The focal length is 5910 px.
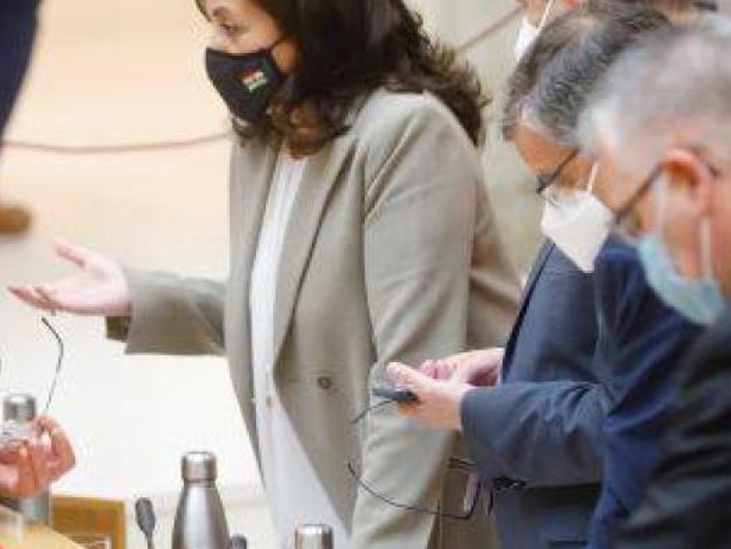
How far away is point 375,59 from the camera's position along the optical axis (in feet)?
32.3

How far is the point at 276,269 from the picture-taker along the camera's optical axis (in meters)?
9.99

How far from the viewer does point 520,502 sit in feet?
28.7

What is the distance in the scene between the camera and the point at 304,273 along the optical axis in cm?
987

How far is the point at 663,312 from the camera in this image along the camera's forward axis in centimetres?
759

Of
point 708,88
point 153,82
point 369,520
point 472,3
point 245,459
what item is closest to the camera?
point 708,88

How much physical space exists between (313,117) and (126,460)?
492 cm

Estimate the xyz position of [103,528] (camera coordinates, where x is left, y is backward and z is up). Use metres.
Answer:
(0.47, -10.54, -0.45)

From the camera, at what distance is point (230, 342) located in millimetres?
10156

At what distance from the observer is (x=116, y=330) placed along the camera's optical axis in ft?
34.7

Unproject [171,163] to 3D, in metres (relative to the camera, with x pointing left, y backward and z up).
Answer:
(0.69, -20.96, 0.39)

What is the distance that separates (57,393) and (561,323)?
716 centimetres

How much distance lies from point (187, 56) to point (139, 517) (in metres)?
15.3

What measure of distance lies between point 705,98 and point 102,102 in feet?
56.4

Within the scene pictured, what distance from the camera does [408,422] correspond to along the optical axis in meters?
9.60

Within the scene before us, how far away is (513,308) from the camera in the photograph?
32.7 ft

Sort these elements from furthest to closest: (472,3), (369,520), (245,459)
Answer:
(472,3)
(245,459)
(369,520)

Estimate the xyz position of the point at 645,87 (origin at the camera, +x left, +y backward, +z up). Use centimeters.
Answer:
(-30, -630, 20)

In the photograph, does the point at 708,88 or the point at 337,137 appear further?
the point at 337,137

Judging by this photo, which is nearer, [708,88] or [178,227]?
[708,88]

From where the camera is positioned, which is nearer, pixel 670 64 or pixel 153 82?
pixel 670 64

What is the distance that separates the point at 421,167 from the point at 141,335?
979 mm

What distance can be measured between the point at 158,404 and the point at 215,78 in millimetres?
5808
